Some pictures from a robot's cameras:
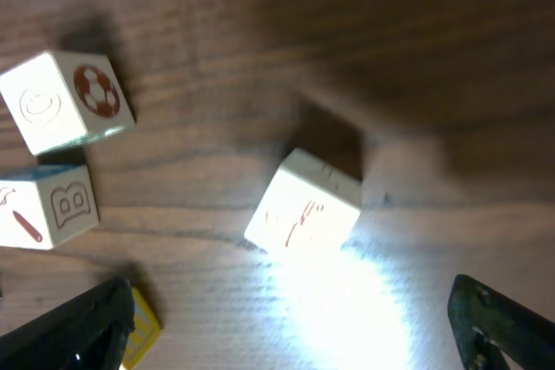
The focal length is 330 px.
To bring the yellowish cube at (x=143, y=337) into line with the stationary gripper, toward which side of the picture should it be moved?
right
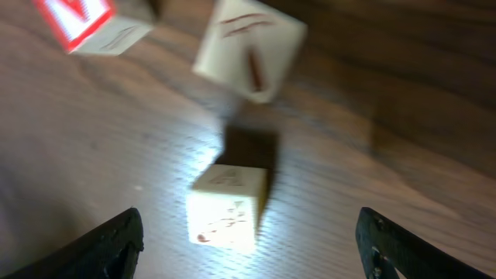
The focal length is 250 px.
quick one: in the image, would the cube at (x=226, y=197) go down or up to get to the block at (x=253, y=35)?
up
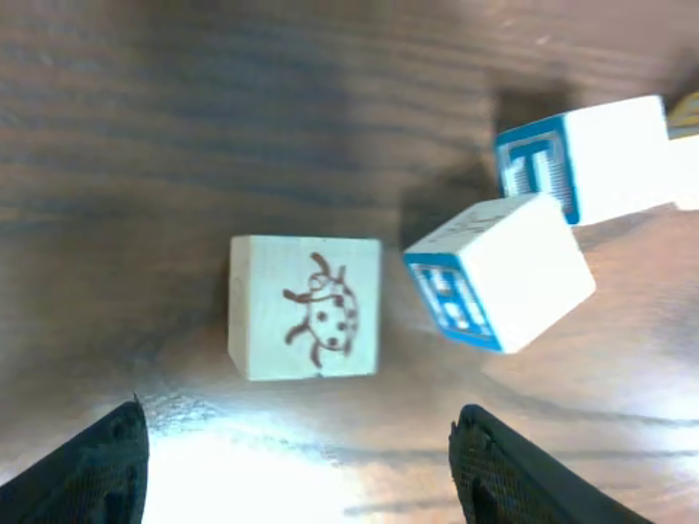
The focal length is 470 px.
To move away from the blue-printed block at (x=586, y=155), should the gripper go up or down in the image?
down
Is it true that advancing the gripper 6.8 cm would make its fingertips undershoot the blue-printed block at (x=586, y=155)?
no
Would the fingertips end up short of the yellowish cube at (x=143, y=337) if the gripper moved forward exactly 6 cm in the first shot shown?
no
